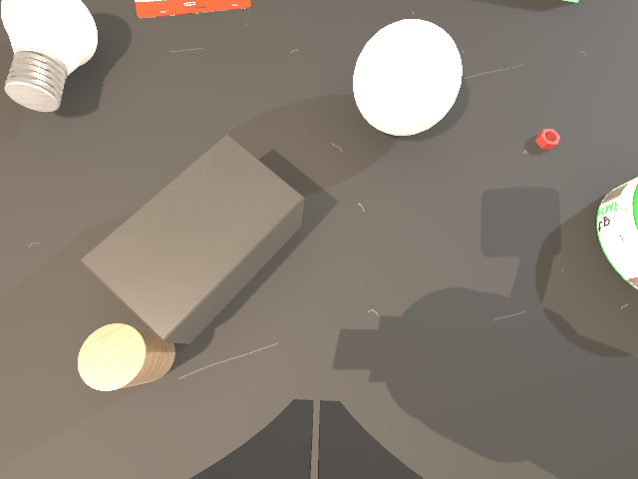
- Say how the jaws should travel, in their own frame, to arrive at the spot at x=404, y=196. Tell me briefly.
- It needs 5.6 cm right, 6.2 cm up and 14.1 cm forward.
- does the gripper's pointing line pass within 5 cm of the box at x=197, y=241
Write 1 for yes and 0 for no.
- 0
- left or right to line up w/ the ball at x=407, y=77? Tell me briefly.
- Right!
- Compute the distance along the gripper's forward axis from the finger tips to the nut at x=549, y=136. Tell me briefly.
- The nut at x=549, y=136 is 17.3 cm ahead.
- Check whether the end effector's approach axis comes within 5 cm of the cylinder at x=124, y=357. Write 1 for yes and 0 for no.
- 0
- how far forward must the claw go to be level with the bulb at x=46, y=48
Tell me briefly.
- That'd be 12.0 cm.
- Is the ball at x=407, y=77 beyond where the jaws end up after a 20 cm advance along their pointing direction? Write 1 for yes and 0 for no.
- 0
